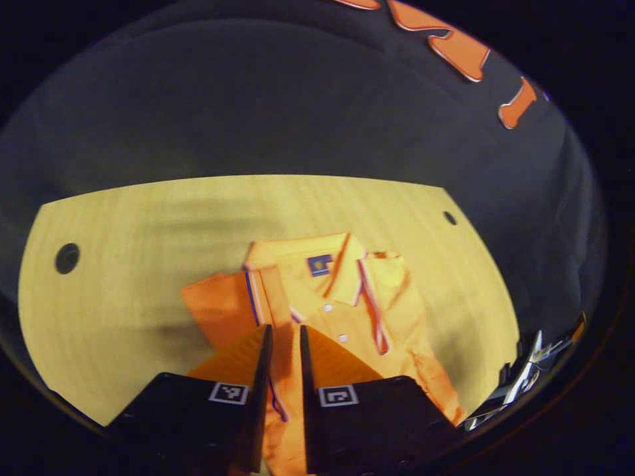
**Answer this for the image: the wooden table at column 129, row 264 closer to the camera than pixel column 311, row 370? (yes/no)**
No.

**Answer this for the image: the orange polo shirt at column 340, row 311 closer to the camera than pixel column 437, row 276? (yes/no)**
Yes.

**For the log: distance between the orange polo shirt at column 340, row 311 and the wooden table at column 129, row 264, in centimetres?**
28.9 centimetres.

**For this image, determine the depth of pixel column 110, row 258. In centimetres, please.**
18.3 centimetres.

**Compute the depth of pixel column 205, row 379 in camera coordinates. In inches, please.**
2.6 inches.

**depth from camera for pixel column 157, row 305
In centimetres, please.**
18.1 centimetres.

